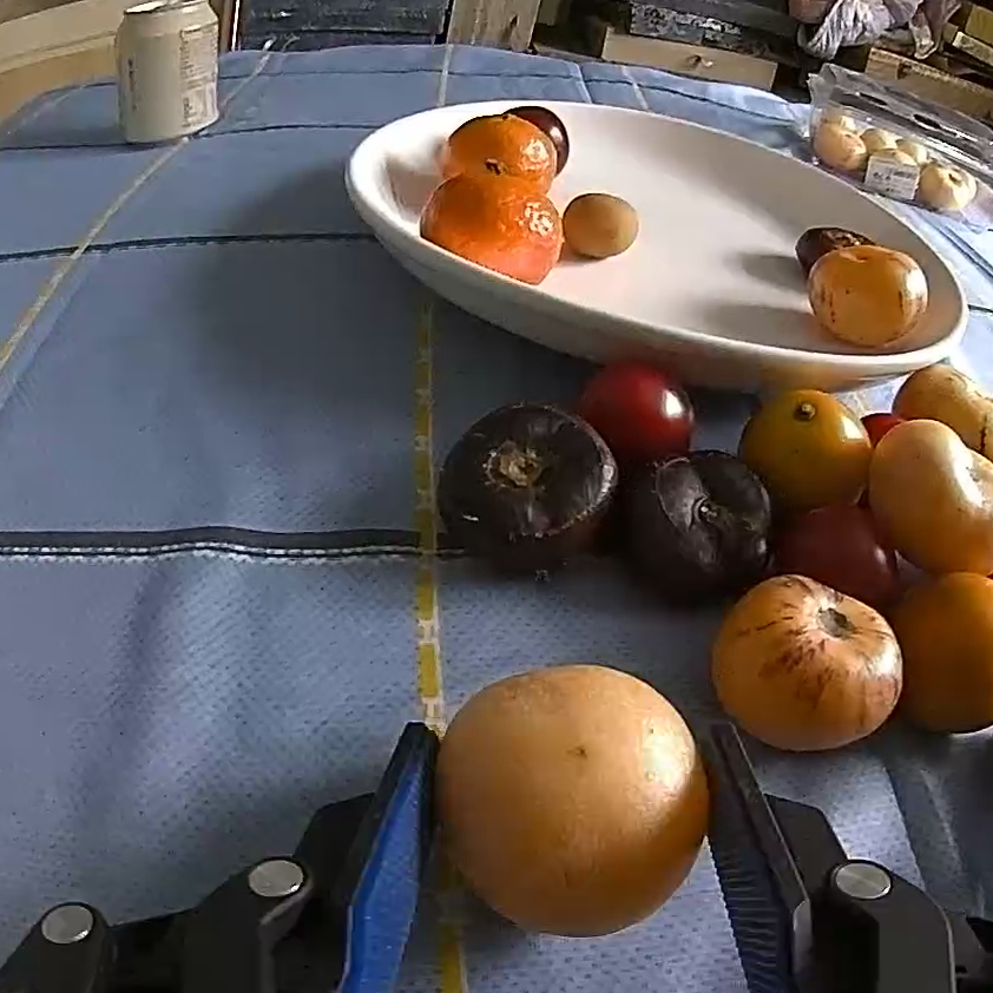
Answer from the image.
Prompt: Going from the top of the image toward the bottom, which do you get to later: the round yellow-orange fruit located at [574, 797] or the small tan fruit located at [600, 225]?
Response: the round yellow-orange fruit

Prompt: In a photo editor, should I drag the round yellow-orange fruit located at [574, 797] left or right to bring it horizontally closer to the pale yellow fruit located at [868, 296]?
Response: right

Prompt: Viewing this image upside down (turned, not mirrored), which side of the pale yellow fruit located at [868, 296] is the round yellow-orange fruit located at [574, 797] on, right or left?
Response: right

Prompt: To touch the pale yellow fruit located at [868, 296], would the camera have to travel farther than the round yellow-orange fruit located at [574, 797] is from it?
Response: yes

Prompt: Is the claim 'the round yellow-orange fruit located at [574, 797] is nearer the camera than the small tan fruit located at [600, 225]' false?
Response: no

